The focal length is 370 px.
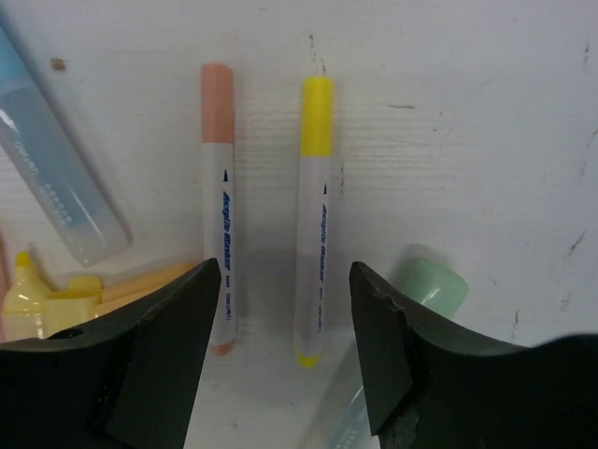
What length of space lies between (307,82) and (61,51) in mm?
103

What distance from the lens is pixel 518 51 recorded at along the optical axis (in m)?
0.145

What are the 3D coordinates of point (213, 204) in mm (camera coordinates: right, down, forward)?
(-35, -11, 151)

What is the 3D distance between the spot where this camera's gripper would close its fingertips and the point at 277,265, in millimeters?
14

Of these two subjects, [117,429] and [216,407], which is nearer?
[117,429]

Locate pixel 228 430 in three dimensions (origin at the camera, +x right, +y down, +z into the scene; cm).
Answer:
(-3.5, 9.8, 17.8)

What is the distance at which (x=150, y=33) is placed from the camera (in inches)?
5.77

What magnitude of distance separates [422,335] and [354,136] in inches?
3.85

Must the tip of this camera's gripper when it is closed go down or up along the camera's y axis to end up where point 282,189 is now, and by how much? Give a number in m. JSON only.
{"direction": "up", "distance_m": 0.034}

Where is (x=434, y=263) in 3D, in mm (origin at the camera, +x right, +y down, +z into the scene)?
(56, 14, 152)

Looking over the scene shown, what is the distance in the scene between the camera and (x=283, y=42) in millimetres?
146

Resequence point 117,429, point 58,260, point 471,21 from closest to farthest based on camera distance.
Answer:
point 117,429 < point 471,21 < point 58,260

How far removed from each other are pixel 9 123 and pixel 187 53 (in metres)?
0.074

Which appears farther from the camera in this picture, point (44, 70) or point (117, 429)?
point (44, 70)

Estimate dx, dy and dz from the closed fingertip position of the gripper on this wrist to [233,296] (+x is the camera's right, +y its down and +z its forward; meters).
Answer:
(-0.023, 0.013, 0.011)

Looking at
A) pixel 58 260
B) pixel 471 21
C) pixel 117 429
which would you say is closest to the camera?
pixel 117 429

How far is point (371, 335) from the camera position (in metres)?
0.105

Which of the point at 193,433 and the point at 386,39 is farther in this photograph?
the point at 193,433

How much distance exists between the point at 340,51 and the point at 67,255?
0.148m

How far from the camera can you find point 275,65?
14.8 cm

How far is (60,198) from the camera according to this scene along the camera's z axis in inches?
5.76

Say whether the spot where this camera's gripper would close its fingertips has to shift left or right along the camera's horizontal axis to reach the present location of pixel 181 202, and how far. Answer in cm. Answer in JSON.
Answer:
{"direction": "left", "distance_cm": 4.5}

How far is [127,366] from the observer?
7.1 centimetres

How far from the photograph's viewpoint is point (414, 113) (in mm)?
150

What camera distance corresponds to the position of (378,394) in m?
0.095

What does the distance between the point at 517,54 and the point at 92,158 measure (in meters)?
0.181

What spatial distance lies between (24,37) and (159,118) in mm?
62
